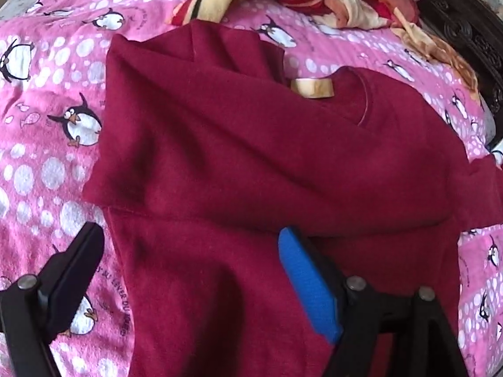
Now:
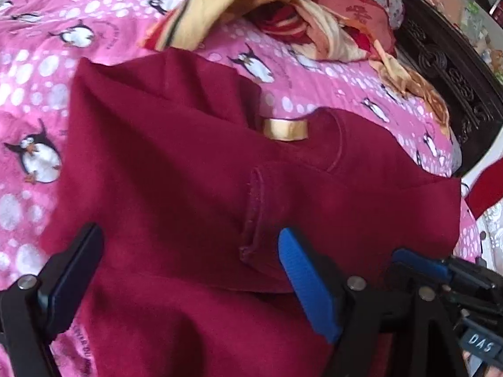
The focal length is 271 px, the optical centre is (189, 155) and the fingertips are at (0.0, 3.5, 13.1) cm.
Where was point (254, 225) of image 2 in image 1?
[290, 172]
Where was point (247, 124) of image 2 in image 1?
[274, 83]
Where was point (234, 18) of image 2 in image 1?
out of view
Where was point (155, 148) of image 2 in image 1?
[188, 105]
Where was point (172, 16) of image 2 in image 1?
out of view
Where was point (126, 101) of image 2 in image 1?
[160, 68]
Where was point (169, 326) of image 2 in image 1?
[208, 275]
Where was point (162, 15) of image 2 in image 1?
out of view
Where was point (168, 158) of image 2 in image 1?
[202, 112]
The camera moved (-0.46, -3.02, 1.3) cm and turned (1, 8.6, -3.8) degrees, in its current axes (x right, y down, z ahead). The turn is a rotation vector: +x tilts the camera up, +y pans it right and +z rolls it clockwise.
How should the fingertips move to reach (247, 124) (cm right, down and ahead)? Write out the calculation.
Same point in image 1: (274, 83)
Lens distortion: too large to triangulate
Depth ≈ 20.7 cm
Right of the camera = (x - centre x) × depth / focal length = (247 - 189) × 20.7 / 271 = 4.4 cm
Down from the camera = (y - centre y) × depth / focal length = (124 - 155) × 20.7 / 271 = -2.4 cm
From the fingertips = (right, down, depth) - fingertips = (4.4, -2.4, 20.7) - (0.0, 3.5, 13.1) = (4.4, -5.9, 7.6) cm
Between the fingers? no
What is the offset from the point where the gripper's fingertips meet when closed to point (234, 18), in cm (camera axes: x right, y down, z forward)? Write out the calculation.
Same point in image 1: out of view, so can't triangulate
Depth ≈ 28.2 cm
Right of the camera ≈ 5.2 cm
Down from the camera ≈ -15.9 cm
From the fingertips = (right, down, depth) - fingertips = (5.2, -15.9, 28.2) - (0.0, 3.5, 13.1) = (5.2, -19.4, 15.1) cm
Between the fingers? no
